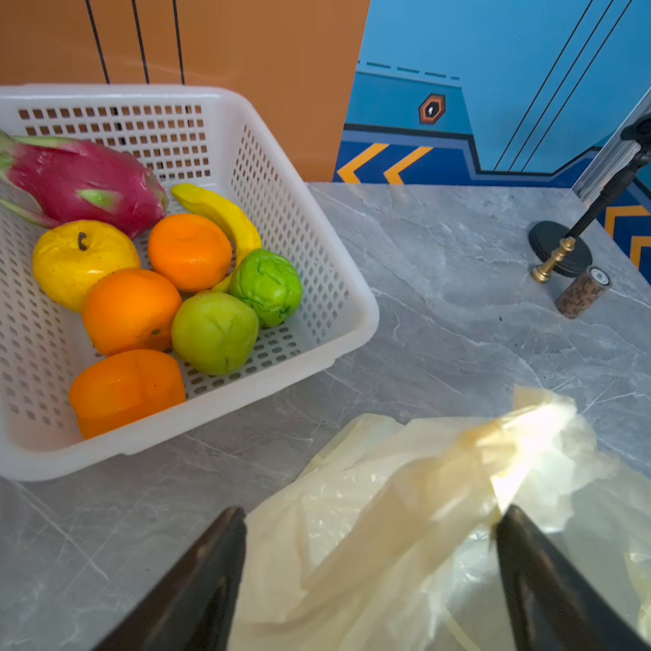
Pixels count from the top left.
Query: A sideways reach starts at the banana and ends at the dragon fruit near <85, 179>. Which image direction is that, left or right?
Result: left
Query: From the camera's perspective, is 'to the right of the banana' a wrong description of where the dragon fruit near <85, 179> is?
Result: yes
